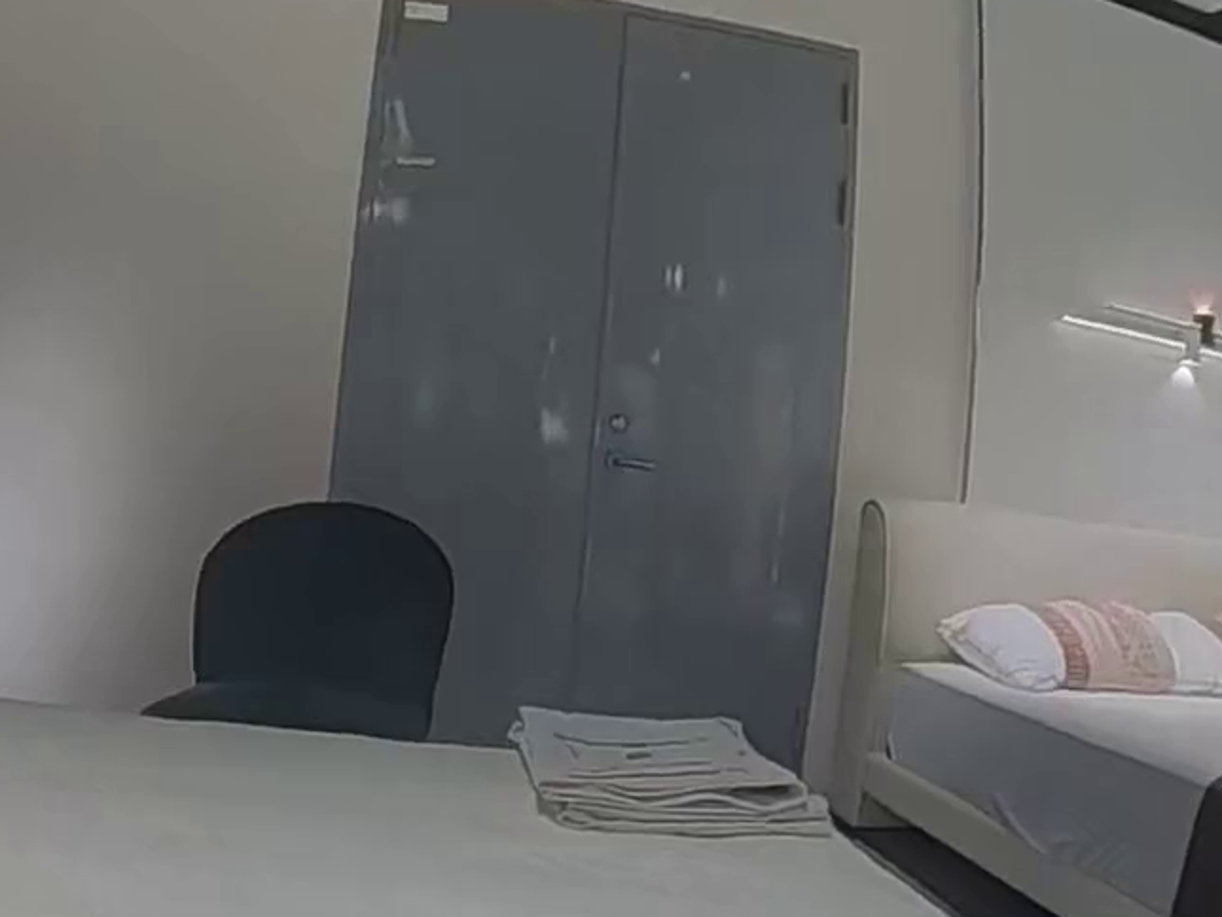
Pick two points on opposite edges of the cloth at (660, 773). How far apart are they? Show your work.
True span ≈ 29.9 cm
Edge pixels: (525, 766), (801, 782)
Span in pixels = sqrt((801 - 525)^2 + (782 - 766)^2) = 276 px
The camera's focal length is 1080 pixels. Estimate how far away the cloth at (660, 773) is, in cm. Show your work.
Distance from the camera = focal length * true span / span in pixels = 1080 * 29.9 / 276 = 117.0 cm
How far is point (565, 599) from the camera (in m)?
2.96
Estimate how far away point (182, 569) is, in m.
2.82
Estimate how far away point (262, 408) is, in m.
2.83
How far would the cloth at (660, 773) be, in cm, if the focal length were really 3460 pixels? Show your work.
Distance from the camera = focal length * true span / span in pixels = 3460 * 29.9 / 276 = 374.8 cm
